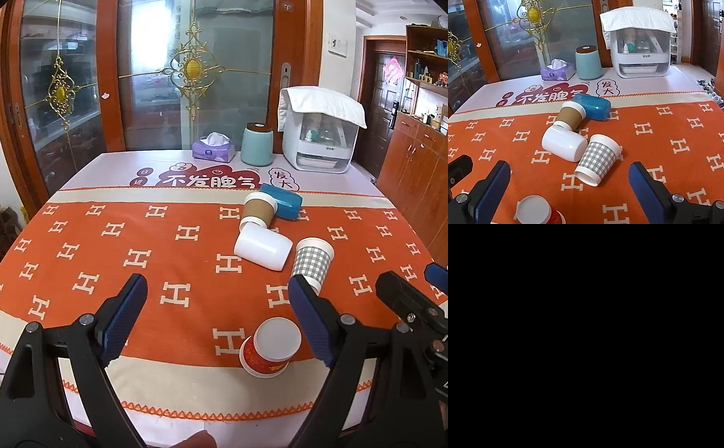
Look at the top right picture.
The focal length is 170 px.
Which is nearer to us in this shot, the grey checked cup @ (597, 159) or the brown cup @ (571, 114)? the grey checked cup
Distance of the orange patterned cloth @ (684, 151) from the lens in inches? 14.2 inches
Is the towel @ (638, 19) further away from the camera than the surface at (494, 157)? (Y/N) Y
Which sits further from the lens, the blue cup @ (593, 104) or the tissue box @ (558, 70)? the tissue box
If you measured straight from the brown cup @ (571, 114) to the blue cup @ (593, 104) with a ruler, what would you get in inches? 2.9 inches
What's the depth of the teal canister @ (588, 64) in this frame in inches? 27.8 inches
the depth at the red paper cup @ (541, 218) in inches? 7.9 inches
Can you tell how far the white cup @ (563, 141) is from the camera in inches? 14.5 inches
